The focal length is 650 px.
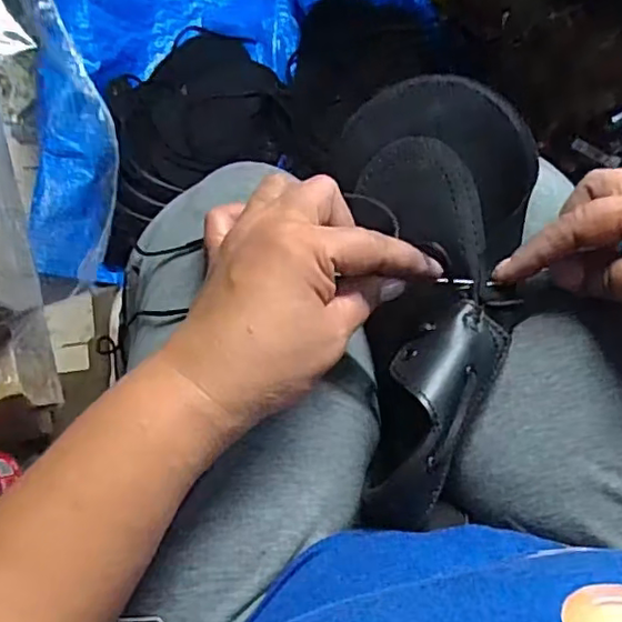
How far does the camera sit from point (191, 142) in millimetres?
796

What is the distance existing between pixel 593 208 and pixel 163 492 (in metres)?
0.217

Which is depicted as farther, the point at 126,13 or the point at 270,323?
the point at 126,13

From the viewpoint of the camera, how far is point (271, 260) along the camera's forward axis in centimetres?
26.1

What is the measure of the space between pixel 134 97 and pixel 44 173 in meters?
0.149

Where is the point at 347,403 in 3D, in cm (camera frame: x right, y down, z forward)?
(1.8, 4.7, 33.0)

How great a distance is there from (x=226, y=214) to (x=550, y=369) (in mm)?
174

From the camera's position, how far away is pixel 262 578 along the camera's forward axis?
28.7cm

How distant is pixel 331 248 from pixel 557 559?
0.141 meters

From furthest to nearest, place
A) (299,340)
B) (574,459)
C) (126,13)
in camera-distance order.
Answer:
(126,13) > (574,459) > (299,340)

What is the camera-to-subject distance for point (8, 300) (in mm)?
506

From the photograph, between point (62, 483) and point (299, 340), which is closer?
point (62, 483)

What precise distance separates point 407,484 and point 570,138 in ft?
2.002

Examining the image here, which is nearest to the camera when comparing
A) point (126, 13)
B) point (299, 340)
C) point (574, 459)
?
point (299, 340)

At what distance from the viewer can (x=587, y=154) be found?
75.6 centimetres

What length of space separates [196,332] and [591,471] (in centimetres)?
18.8

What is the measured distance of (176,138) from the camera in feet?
2.614

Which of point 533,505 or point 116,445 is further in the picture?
point 533,505

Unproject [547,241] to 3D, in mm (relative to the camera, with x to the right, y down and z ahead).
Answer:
(108, -32, 295)

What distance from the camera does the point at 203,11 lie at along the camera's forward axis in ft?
2.799

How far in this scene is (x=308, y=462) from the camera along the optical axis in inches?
12.15

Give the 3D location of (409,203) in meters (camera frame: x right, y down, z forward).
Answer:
(0.051, -0.056, 0.335)

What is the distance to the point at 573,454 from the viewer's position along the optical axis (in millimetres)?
297
